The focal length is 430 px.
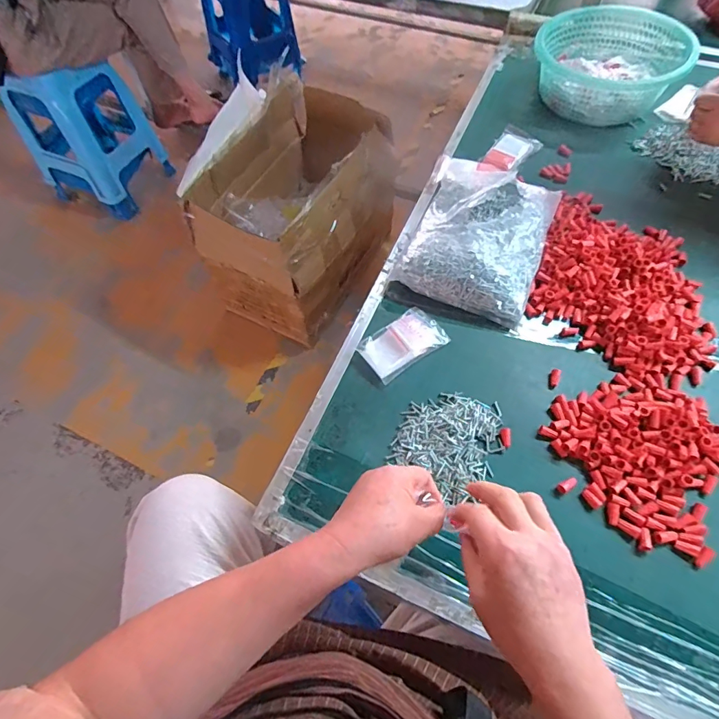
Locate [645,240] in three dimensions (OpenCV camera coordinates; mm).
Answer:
(445, -185, 673)

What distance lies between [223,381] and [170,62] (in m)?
1.273

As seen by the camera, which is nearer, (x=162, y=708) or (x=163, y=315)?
(x=162, y=708)

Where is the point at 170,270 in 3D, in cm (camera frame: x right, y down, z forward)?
(-66.2, -31.2, 151.7)

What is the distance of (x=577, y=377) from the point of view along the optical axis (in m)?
0.579

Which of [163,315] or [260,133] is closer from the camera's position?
[260,133]

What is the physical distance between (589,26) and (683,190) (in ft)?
1.323

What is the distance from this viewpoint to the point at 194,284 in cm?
156.0

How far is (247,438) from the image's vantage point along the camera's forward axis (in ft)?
4.487

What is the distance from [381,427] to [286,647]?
26.4 cm

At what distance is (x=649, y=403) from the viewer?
1.787 ft

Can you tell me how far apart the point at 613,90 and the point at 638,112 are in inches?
4.04

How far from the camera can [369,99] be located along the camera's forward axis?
2.026m

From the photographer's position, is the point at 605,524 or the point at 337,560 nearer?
the point at 337,560

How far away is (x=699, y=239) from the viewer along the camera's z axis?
702mm

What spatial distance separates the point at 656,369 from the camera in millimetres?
572

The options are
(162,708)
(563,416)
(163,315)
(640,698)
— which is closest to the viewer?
(162,708)

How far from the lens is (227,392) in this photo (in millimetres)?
1407

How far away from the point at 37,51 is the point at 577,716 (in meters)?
1.965

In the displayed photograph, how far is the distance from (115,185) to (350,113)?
3.380 feet

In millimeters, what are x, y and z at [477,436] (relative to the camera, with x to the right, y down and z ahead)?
(146, 96, 534)

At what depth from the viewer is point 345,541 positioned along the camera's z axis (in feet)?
1.107

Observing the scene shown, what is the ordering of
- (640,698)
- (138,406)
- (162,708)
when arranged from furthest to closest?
(138,406), (640,698), (162,708)
